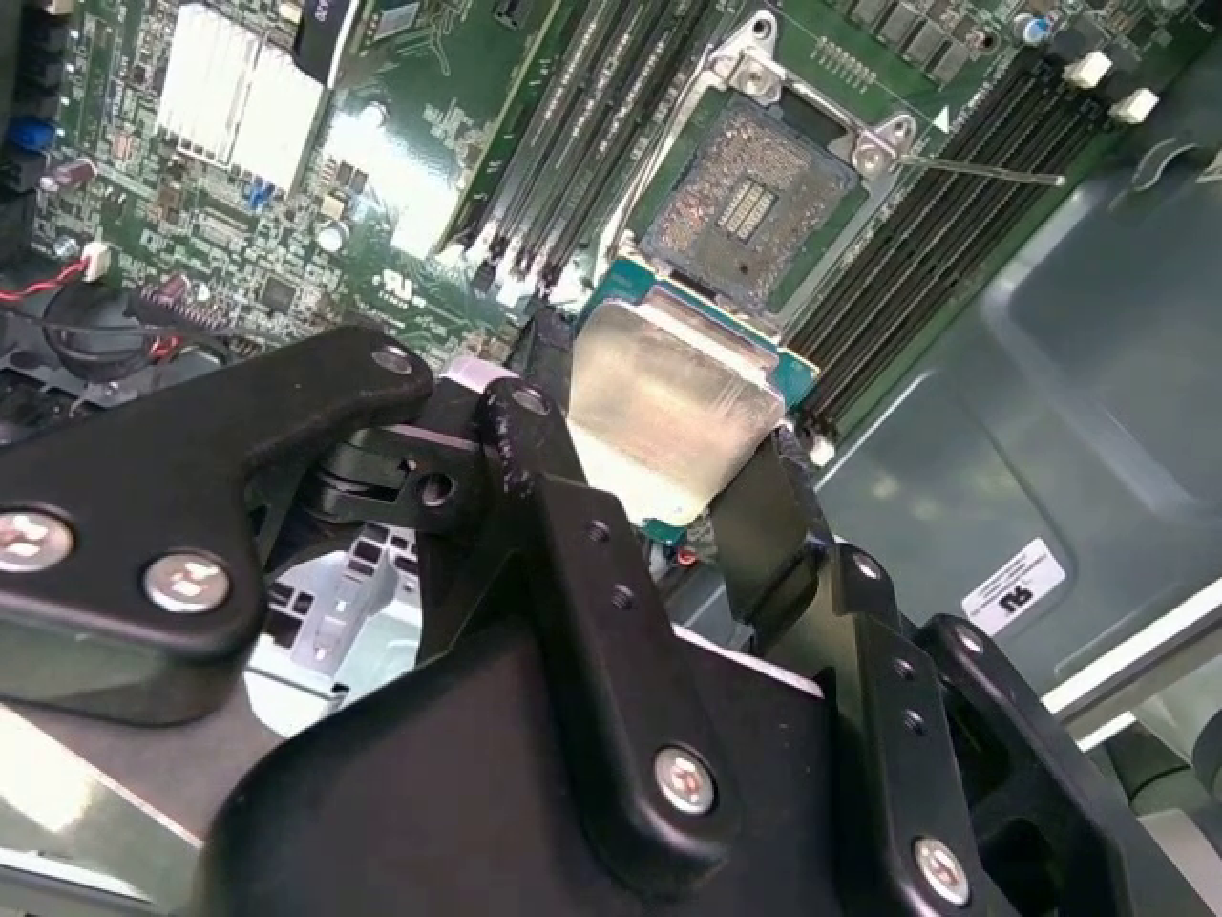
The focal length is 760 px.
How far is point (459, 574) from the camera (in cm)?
10.2
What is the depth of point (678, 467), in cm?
15.2
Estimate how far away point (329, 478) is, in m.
0.10
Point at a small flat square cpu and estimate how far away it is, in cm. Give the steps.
Pixel: (659, 383)
Edges: (571, 348), (747, 457)
Span in pixels = sqrt((747 - 571)**2 + (457 - 348)**2) = 207 px
Physical span ~ 4.1 cm
Distance from the camera = focal length * physical span / span in pixels = 760 * 4.1 / 207 = 15.1 cm
